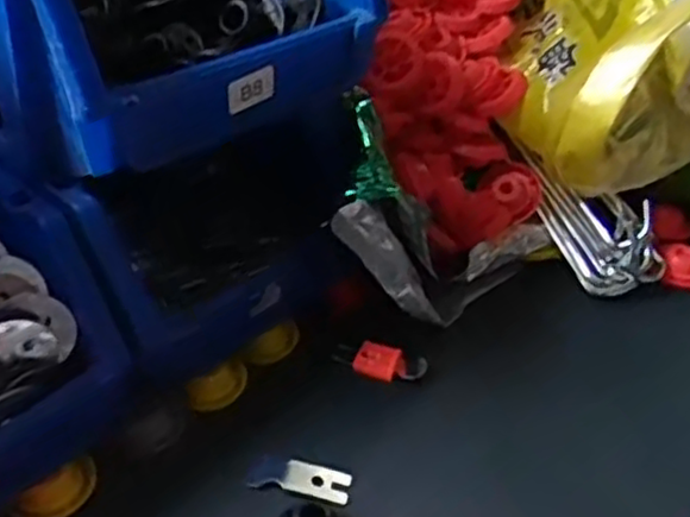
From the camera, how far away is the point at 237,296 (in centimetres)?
51.8

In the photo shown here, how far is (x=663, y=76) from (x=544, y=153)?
126 millimetres

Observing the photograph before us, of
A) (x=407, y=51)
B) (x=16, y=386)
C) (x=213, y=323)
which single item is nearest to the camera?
(x=16, y=386)

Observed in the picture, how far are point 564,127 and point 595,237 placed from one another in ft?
0.334

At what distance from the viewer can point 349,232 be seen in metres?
0.509

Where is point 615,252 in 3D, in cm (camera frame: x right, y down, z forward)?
(20.9, -0.5, 62.6)

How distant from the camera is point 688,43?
0.612m

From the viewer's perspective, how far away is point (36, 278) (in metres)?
0.437

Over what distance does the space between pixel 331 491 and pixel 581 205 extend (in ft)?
1.021

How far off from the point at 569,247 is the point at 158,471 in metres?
0.350

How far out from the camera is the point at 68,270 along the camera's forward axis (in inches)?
16.74

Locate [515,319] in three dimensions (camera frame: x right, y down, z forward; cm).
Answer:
(12.6, 4.5, 60.2)

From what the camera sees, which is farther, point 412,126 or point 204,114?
point 412,126

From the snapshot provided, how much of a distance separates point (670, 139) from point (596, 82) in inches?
4.21

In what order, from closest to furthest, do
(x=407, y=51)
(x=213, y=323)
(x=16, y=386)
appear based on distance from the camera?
(x=16, y=386) → (x=213, y=323) → (x=407, y=51)

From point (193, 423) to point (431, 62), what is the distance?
0.312 metres

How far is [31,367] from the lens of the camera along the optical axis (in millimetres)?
424

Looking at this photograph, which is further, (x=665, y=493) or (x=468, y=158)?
(x=468, y=158)

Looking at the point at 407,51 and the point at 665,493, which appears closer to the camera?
the point at 665,493

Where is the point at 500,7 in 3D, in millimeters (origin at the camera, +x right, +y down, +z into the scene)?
(126, -204, 658)

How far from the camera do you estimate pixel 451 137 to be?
65.4 cm

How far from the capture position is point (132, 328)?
1.442 ft

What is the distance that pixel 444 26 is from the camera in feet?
2.108
